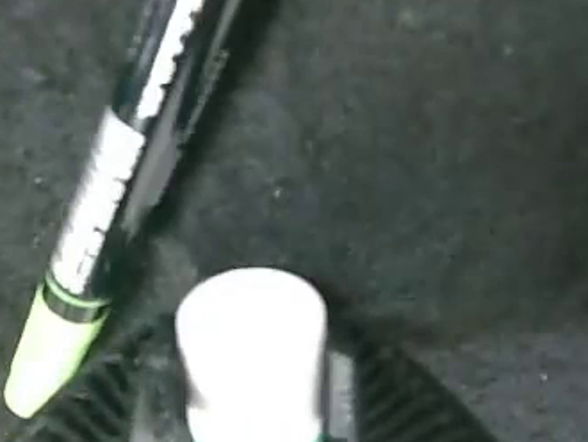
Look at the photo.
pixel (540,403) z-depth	13 centimeters
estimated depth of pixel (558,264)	12 centimeters
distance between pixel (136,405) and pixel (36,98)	4 centimeters
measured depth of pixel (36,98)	11 centimeters
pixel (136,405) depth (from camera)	11 centimeters
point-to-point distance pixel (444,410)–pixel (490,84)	4 centimeters
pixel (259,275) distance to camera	12 centimeters
